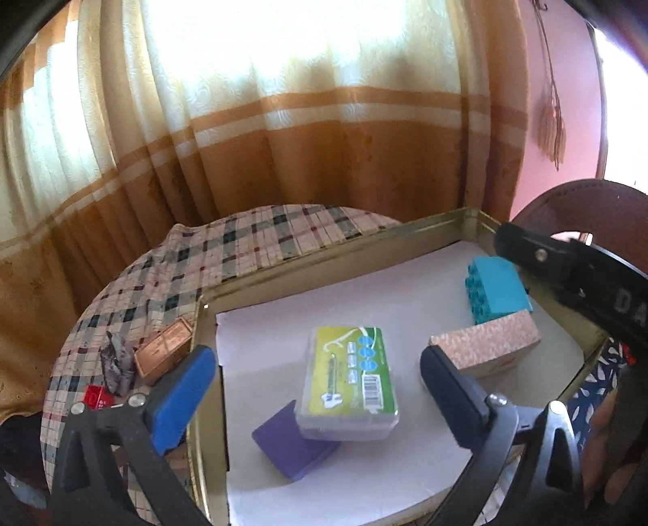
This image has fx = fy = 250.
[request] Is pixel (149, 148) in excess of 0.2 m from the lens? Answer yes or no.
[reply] yes
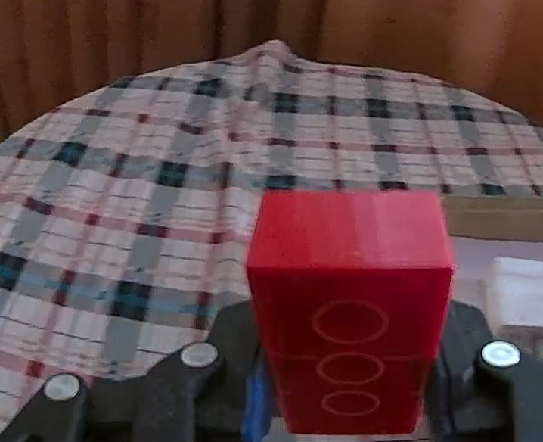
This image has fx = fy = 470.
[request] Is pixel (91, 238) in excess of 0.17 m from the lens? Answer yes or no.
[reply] yes
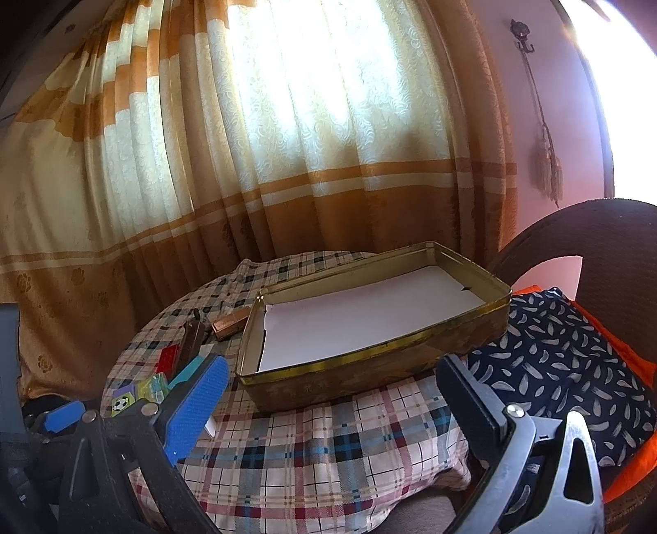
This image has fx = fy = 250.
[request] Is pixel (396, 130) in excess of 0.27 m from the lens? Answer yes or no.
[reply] yes
